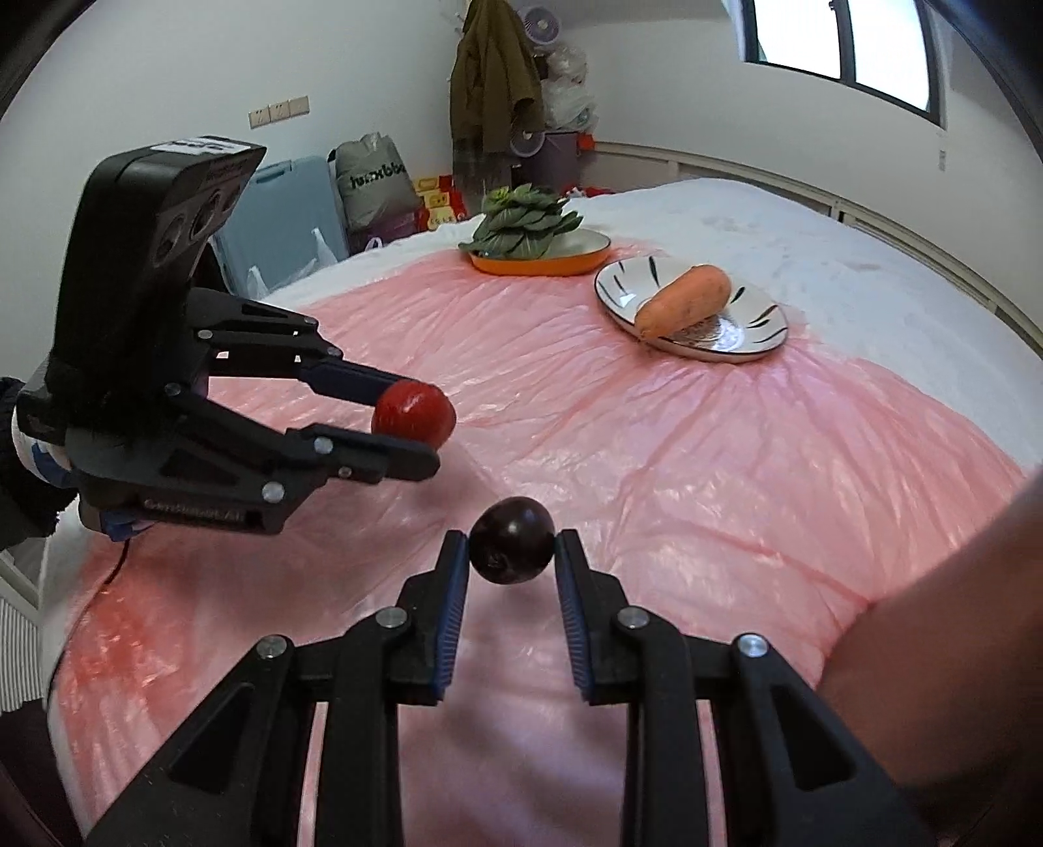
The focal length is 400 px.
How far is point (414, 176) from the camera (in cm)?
148.9
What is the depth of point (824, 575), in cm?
14.8
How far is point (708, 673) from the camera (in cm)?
6.2
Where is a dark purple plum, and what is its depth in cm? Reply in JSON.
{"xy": [512, 541], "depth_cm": 11.3}
